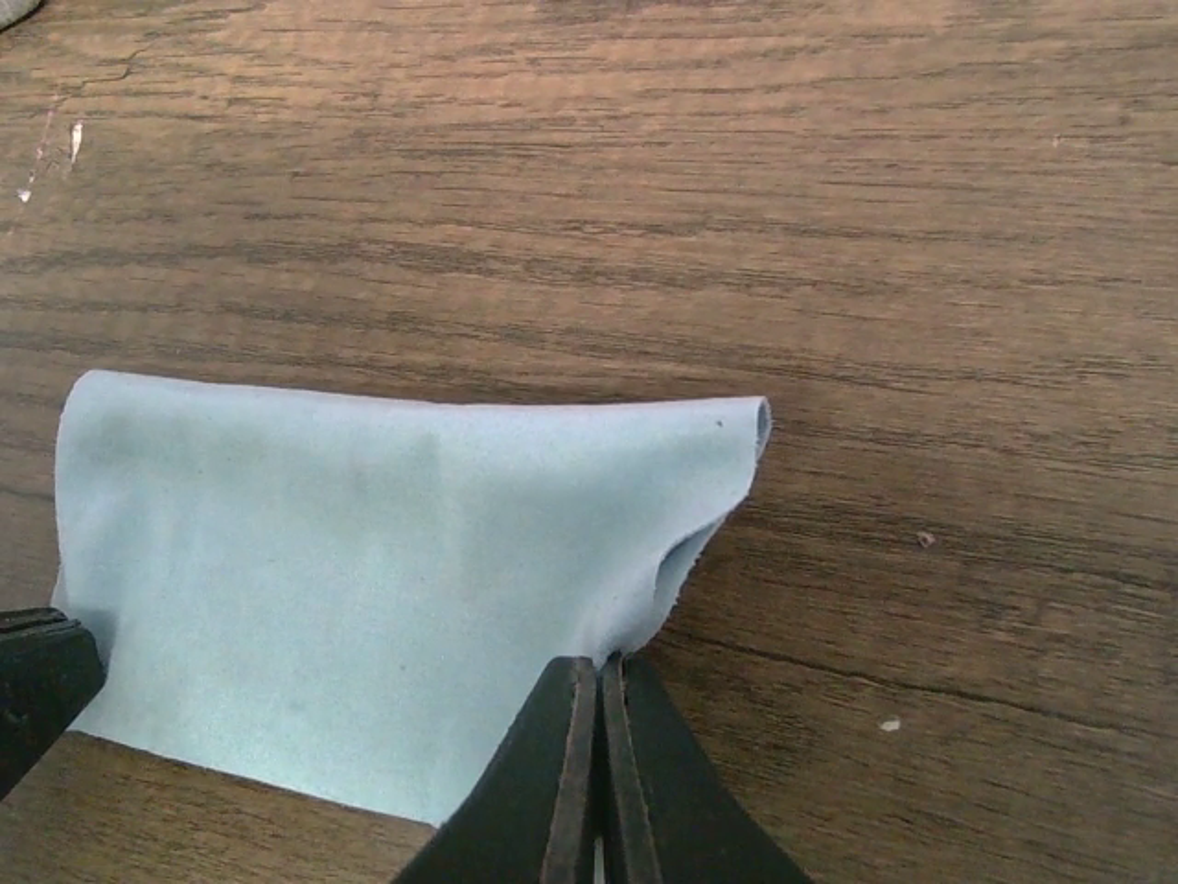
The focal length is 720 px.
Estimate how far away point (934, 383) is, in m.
0.111
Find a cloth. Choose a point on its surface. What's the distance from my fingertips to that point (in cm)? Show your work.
Where the fingertips would meet: at (597, 701), depth ≈ 9.5 cm
Cloth: at (328, 590), depth ≈ 12.6 cm
Forward = object depth - fingertip depth = 12.6 - 9.5 = 3.1 cm
Right of the fingertips ≈ -4.7 cm
Down from the fingertips ≈ -0.8 cm
Total distance = sqrt(forward^2 + right^2 + down^2) = sqrt(3.1^2 + (-4.7)^2 + (-0.8)^2) = 5.7 cm
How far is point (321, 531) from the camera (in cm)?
12.7
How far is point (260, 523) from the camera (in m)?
0.131
